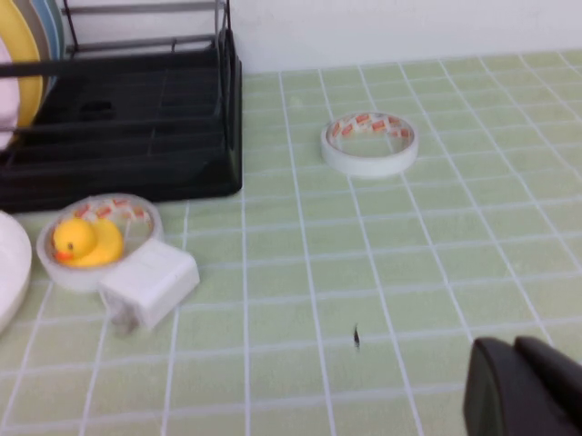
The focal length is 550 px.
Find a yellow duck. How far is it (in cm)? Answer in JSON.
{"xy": [85, 244], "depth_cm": 40.1}
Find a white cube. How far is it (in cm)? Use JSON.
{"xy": [158, 274], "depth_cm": 37.8}
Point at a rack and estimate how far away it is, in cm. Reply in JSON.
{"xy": [146, 124], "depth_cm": 47.8}
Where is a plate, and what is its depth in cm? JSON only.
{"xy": [16, 36], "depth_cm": 45.3}
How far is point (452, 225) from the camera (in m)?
0.45
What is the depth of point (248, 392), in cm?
33.8
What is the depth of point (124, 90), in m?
0.61
